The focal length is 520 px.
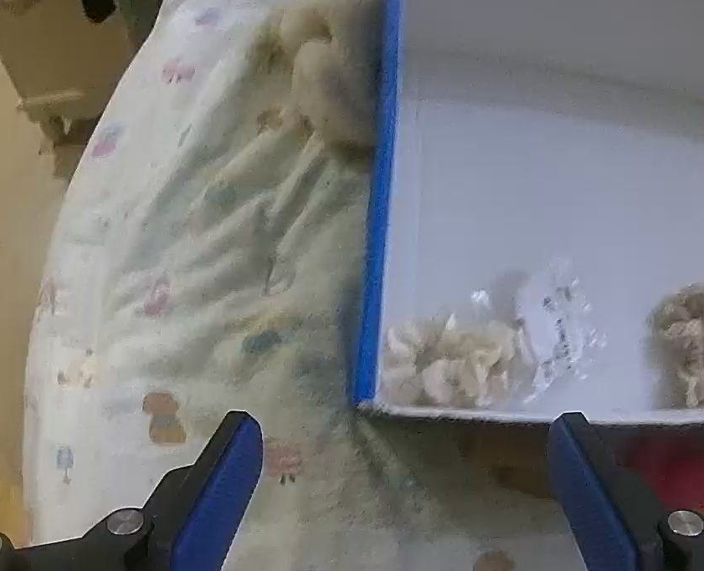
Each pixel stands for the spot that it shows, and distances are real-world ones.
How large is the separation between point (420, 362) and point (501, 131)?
147mm

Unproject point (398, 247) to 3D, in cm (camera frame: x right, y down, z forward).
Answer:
(2.4, -2.0, 26.8)

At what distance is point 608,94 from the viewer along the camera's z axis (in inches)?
11.50

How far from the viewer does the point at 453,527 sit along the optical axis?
0.212 metres

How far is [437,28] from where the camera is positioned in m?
0.277

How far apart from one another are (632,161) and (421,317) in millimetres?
168

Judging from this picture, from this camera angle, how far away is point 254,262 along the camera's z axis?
0.911 ft

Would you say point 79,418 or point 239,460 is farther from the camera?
point 79,418

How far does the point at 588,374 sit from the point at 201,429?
196mm

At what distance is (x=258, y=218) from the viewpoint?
0.290 metres

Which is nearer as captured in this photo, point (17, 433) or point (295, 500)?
point (295, 500)

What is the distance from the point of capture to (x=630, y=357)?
24.7 centimetres

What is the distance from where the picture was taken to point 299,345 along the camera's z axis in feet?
0.823

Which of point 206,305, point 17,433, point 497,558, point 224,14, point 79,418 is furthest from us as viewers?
point 17,433

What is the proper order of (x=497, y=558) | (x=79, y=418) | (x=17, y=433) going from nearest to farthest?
(x=497, y=558)
(x=79, y=418)
(x=17, y=433)

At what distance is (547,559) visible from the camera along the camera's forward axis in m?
0.203

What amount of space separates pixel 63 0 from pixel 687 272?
873mm

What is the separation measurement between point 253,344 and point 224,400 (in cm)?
3.2

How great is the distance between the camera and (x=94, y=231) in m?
0.287

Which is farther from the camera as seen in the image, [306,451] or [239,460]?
[306,451]

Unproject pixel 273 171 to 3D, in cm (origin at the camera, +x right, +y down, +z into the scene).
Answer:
(-4.8, -6.9, 30.5)

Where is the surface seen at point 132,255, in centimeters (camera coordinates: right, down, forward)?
(-12.7, -1.7, 27.8)

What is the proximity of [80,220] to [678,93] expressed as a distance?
0.407 meters
